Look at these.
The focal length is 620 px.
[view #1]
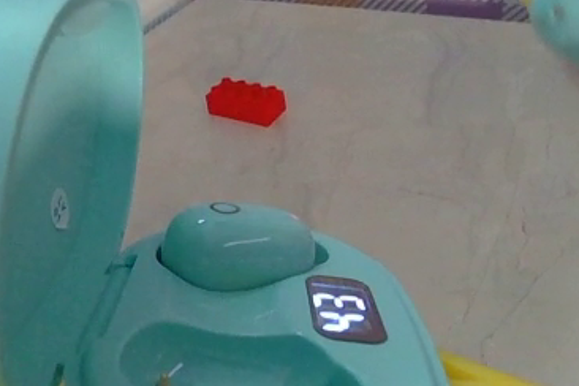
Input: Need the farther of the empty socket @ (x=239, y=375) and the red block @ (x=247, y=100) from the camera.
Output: the red block
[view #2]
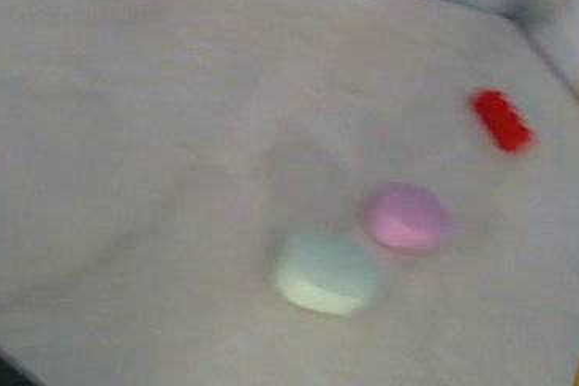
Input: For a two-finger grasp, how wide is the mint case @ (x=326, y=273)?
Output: 60 mm
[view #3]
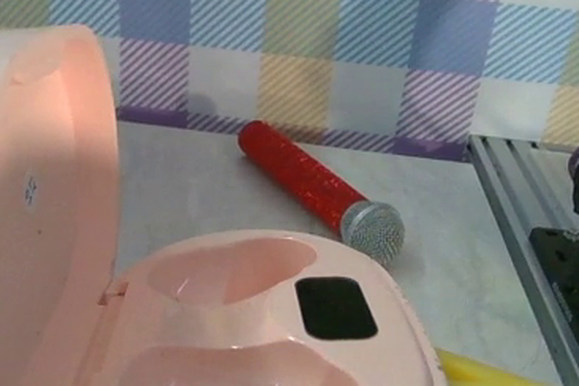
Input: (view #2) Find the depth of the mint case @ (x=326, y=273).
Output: 324 mm
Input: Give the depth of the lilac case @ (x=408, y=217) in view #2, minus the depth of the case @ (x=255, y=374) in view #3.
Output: 328 mm
